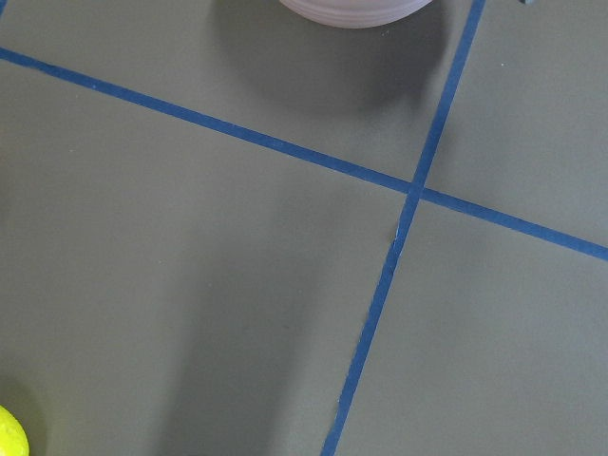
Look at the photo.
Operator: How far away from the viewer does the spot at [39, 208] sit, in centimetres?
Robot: Around 37.3 cm.
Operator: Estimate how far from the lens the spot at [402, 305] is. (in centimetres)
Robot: Around 35.5 cm.
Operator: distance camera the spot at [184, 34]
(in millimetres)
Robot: Around 385 mm.
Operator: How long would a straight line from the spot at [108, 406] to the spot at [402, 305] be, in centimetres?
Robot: Around 25.1 cm.
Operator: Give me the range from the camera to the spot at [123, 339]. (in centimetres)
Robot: Around 35.9 cm.
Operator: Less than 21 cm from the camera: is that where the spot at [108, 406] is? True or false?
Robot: False.
